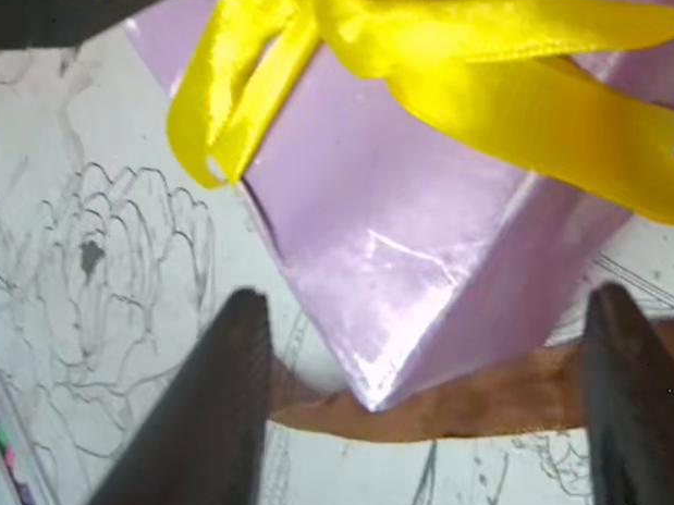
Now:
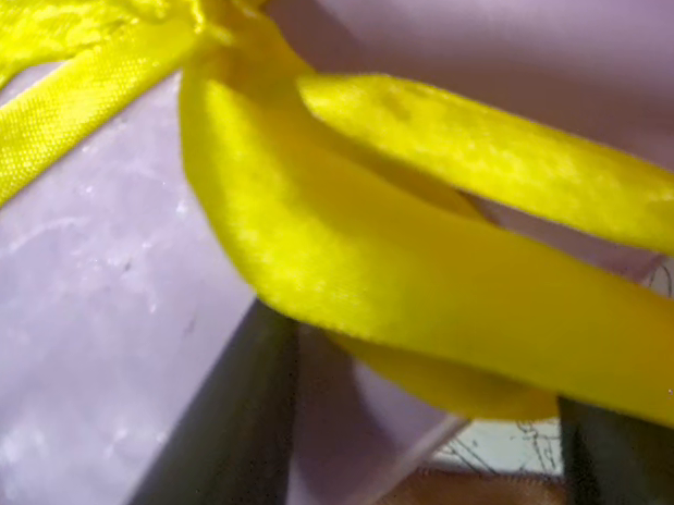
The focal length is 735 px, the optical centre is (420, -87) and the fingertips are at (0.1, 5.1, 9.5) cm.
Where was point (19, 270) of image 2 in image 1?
[284, 160]
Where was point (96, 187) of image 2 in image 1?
[313, 98]
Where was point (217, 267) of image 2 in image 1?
[381, 119]
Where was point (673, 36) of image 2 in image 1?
out of view
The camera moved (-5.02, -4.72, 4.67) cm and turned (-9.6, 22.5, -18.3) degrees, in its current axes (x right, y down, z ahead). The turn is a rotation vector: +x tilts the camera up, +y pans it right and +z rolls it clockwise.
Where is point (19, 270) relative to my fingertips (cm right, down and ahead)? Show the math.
Same point in image 1: (284, 160)
Lens distortion: small
With the camera's turn undone = (284, 160) rotated by (9.6, -22.5, 18.3) degrees = (-107, -50)
Parallax in y = -50 - 270 = -320 px
Pixels from centre = -50 - (-87) = 37 px
Depth = (focal length * move down - pixels from centre * move ahead) / parallax = (735 * (-4.72) - 37 * 4.67) / (-320) = (-3469.2 - 172.79) / (-320) = -3641.99 / (-320) = 11.4 cm
Right of the camera: about -6.2 cm
Down from the camera: about 5.2 cm
From the fingertips = (right, down, depth) - fingertips = (-6.2, 5.2, 11.4) - (0.1, 5.1, 9.5) = (-6.3, 0.1, 1.9) cm
Would the fingertips close on that exact spot? no
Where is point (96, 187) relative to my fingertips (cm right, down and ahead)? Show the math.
Same point in image 1: (313, 98)
Lens distortion: small
With the camera's turn undone = (313, 98) rotated by (9.6, -22.5, 18.3) degrees = (-49, -108)
Parallax in y = -108 - 187 = -295 px
Pixels from centre = -108 - (-87) = -21 px
Depth = (focal length * move down - pixels from centre * move ahead) / parallax = (735 * (-4.72) - (-21) * 4.67) / (-295) = (-3469.2 - (-98.07)) / (-295) = -3371.13 / (-295) = 11.4 cm
Right of the camera: about -5.0 cm
Down from the camera: about 4.0 cm
From the fingertips = (right, down, depth) - fingertips = (-5.0, 4.0, 11.4) - (0.1, 5.1, 9.5) = (-5.1, -1.1, 1.9) cm
Would the fingertips close on that exact spot? no
